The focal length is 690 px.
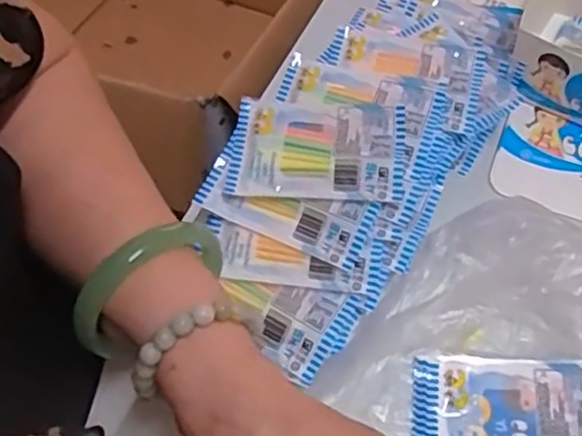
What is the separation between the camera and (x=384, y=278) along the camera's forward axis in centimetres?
41.6

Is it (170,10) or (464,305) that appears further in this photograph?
(170,10)

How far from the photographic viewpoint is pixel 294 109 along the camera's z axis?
1.406ft

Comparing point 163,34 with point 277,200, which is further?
point 163,34

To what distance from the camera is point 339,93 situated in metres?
0.431

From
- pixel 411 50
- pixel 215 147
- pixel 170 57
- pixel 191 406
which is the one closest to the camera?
pixel 191 406

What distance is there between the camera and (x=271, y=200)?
1.353 ft

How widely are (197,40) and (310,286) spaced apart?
1.859 ft

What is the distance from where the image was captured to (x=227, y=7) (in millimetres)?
933

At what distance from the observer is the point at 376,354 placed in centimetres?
40.8

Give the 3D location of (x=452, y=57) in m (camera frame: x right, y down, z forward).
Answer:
(0.109, -0.108, 0.451)

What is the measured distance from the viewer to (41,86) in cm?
36.5

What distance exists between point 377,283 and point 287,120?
11.3 centimetres

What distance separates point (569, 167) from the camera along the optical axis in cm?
47.6

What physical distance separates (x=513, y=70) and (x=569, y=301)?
0.600 feet

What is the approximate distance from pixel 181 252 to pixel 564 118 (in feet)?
1.029

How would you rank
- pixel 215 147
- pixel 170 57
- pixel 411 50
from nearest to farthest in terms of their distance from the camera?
pixel 411 50
pixel 215 147
pixel 170 57

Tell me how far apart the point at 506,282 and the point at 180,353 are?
20.1cm

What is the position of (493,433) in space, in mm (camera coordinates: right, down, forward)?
(112, 119, 380)

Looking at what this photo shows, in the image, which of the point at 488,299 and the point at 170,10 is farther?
the point at 170,10

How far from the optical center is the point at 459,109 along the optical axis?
1.424 ft

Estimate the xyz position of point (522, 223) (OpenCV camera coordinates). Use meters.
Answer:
(0.142, 0.004, 0.412)

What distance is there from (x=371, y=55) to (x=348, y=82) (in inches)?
1.35
